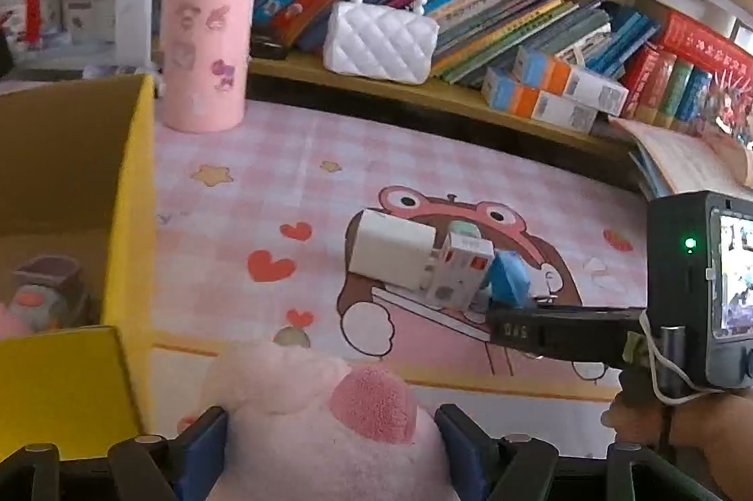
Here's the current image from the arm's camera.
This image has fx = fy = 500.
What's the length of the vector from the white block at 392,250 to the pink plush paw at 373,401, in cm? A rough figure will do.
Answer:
22 centimeters.
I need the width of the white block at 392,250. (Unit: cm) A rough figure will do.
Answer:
5 centimeters.
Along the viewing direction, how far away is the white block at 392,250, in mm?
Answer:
328 millimeters.
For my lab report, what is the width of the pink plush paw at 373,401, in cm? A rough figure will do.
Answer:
2 centimeters.
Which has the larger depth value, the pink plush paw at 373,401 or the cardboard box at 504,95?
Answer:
The cardboard box.
